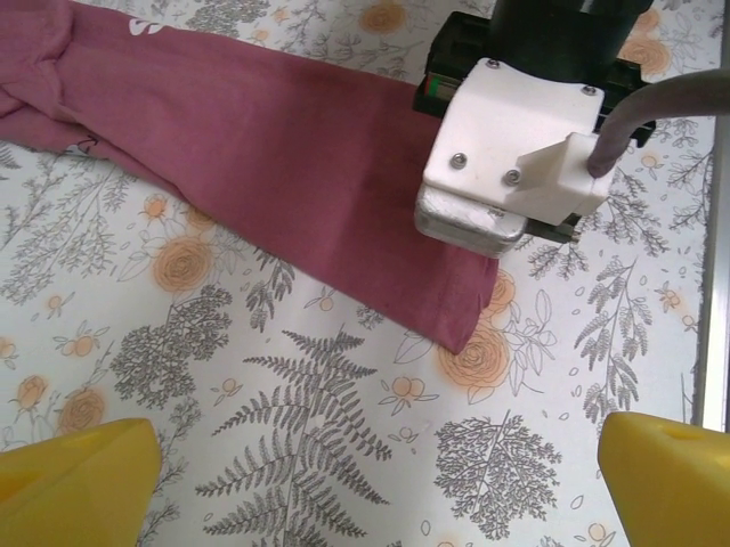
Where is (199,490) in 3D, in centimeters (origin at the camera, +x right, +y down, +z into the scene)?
(-9.0, 11.5, 23.5)

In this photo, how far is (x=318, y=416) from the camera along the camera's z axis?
24.4 centimetres

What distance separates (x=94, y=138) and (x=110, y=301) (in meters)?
0.135

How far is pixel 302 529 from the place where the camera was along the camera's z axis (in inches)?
8.74

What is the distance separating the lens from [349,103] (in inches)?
12.95

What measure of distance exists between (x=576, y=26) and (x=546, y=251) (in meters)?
0.134

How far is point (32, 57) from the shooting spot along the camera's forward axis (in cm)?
37.1

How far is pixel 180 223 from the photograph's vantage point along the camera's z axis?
0.306 metres

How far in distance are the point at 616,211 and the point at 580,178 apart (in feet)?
0.554

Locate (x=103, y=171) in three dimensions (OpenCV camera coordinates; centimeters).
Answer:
(-20.2, -7.8, 33.5)

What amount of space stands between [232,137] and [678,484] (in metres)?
0.326

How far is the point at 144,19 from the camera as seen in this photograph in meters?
0.406

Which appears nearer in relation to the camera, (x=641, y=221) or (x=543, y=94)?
(x=543, y=94)

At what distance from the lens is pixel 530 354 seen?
245 mm

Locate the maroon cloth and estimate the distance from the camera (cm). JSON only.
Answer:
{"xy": [264, 125], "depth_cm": 32.7}

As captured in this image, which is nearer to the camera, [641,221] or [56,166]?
[641,221]

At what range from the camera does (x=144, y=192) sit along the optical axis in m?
0.322

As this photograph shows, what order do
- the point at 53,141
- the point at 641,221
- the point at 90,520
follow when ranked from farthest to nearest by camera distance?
the point at 53,141 → the point at 641,221 → the point at 90,520
